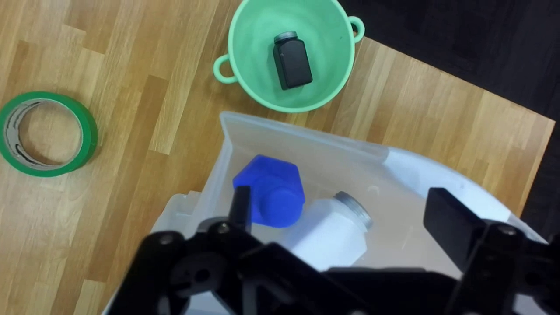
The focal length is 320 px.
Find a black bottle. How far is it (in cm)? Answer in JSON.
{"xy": [293, 63], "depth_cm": 40.5}
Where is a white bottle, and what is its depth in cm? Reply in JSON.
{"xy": [326, 238], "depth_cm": 19.2}
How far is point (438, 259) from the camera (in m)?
0.26
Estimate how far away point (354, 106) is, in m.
0.47
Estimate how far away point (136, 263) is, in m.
0.10
